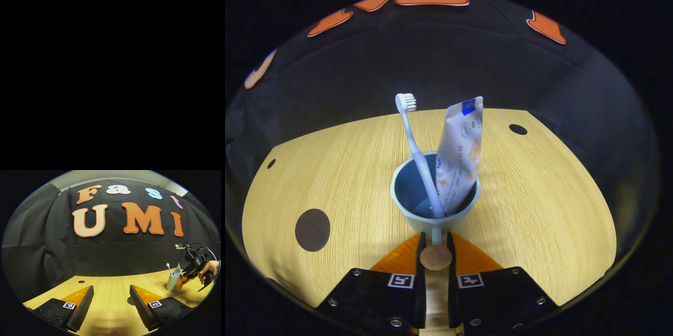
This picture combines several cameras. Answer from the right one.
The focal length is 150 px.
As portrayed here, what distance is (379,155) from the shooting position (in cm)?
27.6

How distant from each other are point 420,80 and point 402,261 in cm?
42.7

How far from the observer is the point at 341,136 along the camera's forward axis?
32.6cm

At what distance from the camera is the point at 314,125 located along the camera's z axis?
0.32m

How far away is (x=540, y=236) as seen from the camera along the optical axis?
171 millimetres

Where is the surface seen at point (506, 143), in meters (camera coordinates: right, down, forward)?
(0.133, -0.063, 0.320)

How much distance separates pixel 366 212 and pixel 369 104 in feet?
1.17

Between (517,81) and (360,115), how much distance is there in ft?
1.68

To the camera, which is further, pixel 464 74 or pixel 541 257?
pixel 464 74

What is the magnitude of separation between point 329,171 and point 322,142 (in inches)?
6.00

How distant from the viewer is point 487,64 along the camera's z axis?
31.2 centimetres

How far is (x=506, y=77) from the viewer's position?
0.35m

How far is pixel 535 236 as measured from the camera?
17.1cm

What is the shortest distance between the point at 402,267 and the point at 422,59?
0.43 metres

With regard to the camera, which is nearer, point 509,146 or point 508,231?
point 508,231

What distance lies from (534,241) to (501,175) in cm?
13.8

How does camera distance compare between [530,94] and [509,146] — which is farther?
[530,94]

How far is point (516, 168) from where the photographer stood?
0.882 ft

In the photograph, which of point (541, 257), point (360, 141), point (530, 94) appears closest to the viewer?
point (541, 257)

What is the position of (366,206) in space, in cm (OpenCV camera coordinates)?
(-12.3, 6.5, 19.3)

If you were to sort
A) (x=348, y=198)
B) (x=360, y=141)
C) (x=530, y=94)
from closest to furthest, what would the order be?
(x=348, y=198) → (x=360, y=141) → (x=530, y=94)

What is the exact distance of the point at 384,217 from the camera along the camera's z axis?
0.18 m

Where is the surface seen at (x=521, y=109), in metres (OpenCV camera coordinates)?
(0.278, -0.250, 0.477)
